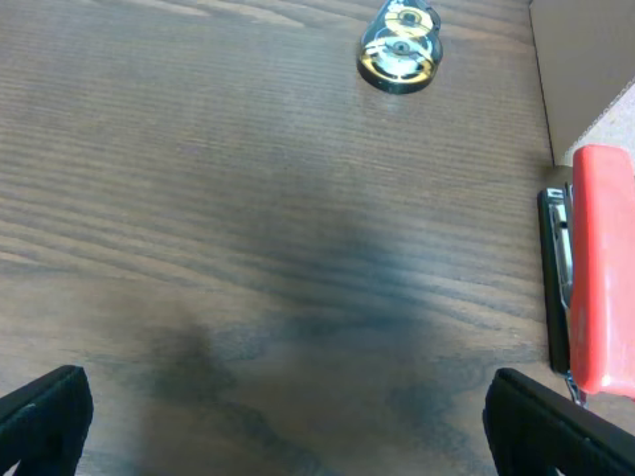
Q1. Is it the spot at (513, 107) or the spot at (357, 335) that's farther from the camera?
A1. The spot at (513, 107).

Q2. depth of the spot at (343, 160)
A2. Approximately 22.2 cm.

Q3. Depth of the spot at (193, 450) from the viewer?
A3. Approximately 15.6 cm.

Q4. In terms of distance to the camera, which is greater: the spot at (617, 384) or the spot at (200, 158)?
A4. The spot at (200, 158).

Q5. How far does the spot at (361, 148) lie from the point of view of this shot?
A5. Approximately 22.7 cm.

